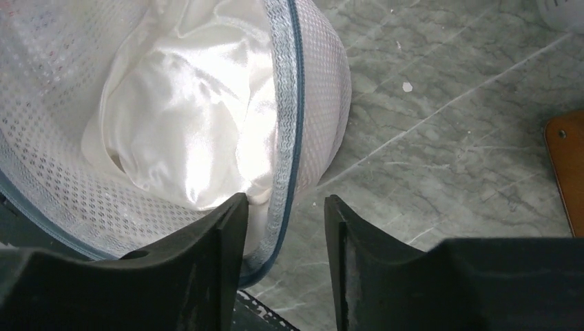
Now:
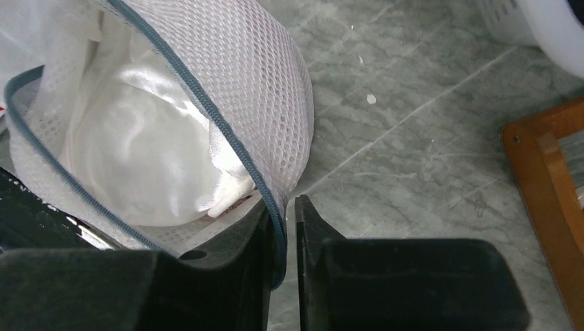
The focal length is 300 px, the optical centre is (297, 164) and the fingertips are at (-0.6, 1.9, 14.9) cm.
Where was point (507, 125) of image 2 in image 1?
[551, 119]
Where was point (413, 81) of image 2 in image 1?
[453, 69]
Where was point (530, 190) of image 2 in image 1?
[570, 187]
